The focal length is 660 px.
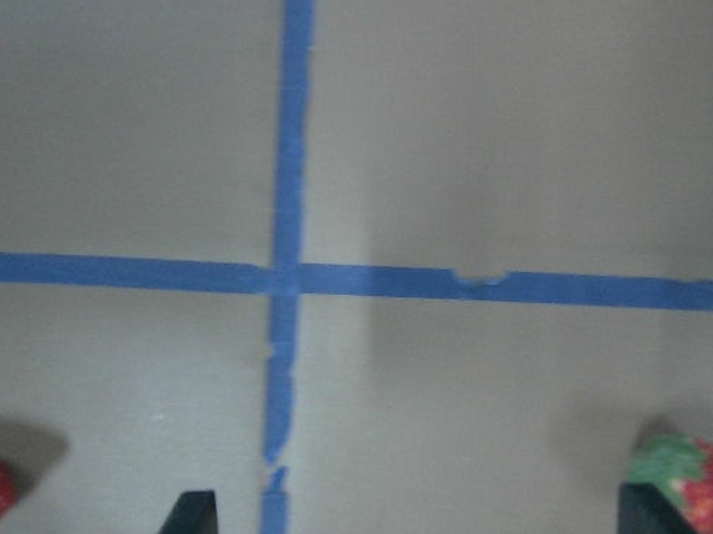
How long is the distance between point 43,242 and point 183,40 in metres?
0.079

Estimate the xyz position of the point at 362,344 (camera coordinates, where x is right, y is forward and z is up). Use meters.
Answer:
(0.002, 0.211, -0.025)

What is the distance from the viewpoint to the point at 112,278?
214mm

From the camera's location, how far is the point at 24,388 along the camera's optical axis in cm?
22.1

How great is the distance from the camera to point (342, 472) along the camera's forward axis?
0.216m

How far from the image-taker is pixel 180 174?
0.208 m

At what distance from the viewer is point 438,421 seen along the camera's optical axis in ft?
0.696

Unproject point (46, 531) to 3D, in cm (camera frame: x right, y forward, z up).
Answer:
(-10.7, 22.7, -9.1)

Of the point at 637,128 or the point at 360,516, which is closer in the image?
the point at 637,128

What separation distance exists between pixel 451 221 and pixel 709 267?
80 millimetres

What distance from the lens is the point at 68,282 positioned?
215 millimetres

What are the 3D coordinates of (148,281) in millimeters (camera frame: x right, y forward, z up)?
(-67, 213, -5)

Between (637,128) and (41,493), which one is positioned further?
(41,493)

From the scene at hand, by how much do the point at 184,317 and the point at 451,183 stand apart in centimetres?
9.5

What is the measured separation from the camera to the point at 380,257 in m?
0.207

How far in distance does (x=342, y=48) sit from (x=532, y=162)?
0.067 meters

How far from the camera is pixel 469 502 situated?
8.44 inches

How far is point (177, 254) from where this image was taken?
0.211 meters

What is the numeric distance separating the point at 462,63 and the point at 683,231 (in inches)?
3.33

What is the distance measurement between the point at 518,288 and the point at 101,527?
16.2cm
